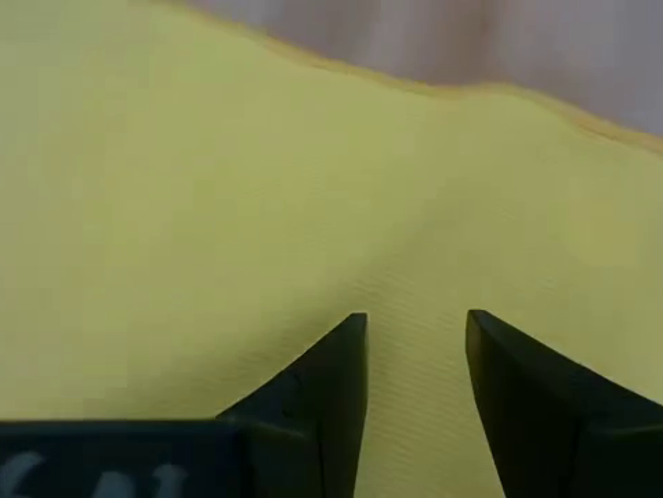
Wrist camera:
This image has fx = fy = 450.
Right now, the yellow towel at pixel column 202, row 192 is 8cm from the gripper tips.
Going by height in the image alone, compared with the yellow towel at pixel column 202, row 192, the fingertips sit lower.
